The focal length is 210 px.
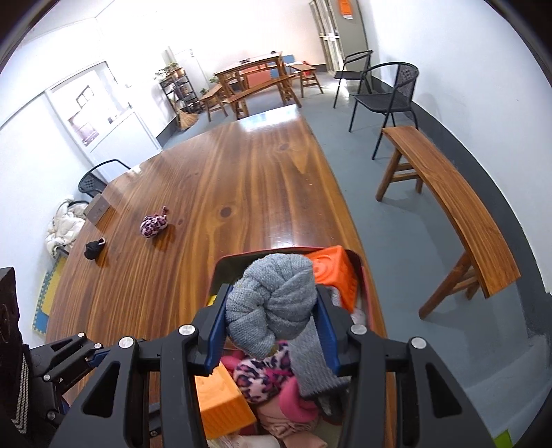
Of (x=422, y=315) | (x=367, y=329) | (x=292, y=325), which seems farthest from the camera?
(x=422, y=315)

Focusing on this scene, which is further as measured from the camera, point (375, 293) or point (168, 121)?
point (168, 121)

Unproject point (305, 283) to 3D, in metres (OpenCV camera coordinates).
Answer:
(0.016, 0.024, 0.098)

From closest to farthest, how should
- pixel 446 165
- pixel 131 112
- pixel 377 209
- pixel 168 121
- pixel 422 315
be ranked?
pixel 446 165 < pixel 422 315 < pixel 377 209 < pixel 131 112 < pixel 168 121

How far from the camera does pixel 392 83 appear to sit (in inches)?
69.06

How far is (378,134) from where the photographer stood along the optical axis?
1649 mm

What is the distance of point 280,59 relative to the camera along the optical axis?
7.451 ft

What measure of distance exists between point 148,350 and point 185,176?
55.9 centimetres

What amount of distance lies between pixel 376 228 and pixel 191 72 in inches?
173.00

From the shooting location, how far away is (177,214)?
0.44m

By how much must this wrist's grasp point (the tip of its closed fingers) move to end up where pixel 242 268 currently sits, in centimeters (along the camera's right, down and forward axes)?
(-3.8, 0.7, 14.0)

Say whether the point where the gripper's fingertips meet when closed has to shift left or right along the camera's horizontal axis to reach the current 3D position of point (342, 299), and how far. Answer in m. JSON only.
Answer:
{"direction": "right", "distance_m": 0.063}

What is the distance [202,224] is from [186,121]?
12.034ft

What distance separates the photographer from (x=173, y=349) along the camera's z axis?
6.3 centimetres

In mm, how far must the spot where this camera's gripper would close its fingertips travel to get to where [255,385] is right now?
105

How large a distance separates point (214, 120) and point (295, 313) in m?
3.54

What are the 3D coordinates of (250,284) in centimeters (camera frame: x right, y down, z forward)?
(-1.0, 2.3, 9.8)

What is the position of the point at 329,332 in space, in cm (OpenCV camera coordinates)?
(2.4, 4.0, 7.8)

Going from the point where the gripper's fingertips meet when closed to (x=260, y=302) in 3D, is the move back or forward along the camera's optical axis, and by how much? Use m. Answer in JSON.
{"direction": "back", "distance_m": 0.035}

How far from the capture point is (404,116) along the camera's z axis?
175.0 cm

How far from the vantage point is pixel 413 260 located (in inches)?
37.11

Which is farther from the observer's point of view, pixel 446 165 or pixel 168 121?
pixel 168 121

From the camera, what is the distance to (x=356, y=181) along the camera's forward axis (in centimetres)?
137.7

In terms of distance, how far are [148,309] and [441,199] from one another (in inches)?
37.11

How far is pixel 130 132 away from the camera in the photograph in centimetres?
221.7

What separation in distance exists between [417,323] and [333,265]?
0.92 m

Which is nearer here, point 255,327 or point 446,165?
point 255,327
